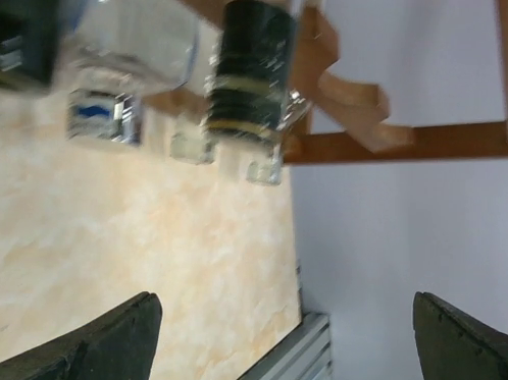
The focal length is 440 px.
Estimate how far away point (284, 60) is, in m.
0.167
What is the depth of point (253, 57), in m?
0.160
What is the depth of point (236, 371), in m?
0.429
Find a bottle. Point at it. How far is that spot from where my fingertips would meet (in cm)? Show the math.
Where the fingertips would meet: at (284, 301), depth ≈ 14.9 cm
Bottle: at (135, 36), depth ≈ 19.9 cm
Forward = object depth − fingertip depth = 19.9 − 14.9 = 5.0 cm
Right of the fingertips ≈ -6.8 cm
Down from the fingertips ≈ -11.4 cm
Distance = √(forward² + right² + down²) = √(5.0² + (-6.8)² + (-11.4)²) = 14.2 cm
